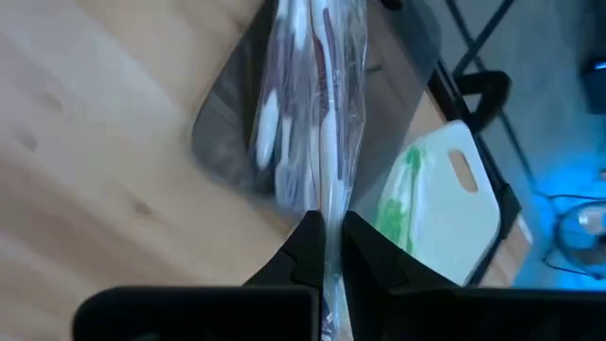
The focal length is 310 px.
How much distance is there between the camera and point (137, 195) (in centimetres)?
21.5

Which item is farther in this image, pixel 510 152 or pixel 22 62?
pixel 510 152

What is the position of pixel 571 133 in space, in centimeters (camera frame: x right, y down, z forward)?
(223.0, -32.6, 253.4)

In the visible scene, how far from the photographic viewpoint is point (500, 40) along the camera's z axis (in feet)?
6.32

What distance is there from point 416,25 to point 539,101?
2594mm

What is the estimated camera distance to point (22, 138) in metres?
0.18

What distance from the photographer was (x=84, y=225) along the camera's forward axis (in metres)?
0.20

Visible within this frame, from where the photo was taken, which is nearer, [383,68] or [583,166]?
[383,68]

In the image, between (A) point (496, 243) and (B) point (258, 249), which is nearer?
(B) point (258, 249)

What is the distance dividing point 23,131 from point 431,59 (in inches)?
11.33

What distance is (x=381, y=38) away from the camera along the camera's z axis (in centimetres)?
24.8

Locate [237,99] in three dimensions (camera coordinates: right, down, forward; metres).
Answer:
(-0.054, -0.058, 0.247)

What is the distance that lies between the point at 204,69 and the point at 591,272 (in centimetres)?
309.6

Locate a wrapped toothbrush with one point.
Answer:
(326, 142)

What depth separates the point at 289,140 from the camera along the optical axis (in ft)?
0.75

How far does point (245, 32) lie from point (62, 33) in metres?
0.12

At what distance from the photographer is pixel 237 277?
258 millimetres

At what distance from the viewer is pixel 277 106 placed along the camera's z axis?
22.5 cm
